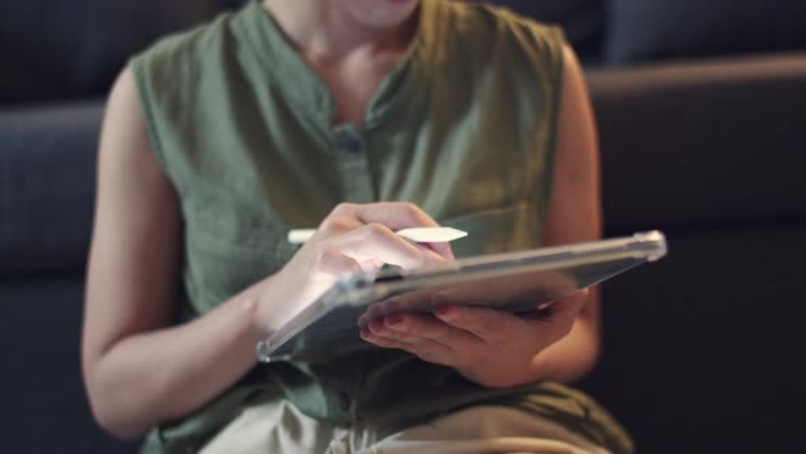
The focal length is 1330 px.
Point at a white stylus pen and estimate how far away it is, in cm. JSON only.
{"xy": [402, 233], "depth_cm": 92.6}
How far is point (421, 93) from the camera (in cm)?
117.3
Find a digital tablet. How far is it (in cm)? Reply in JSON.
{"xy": [454, 289], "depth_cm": 85.3}
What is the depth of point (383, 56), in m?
1.191
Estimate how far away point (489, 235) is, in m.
1.130
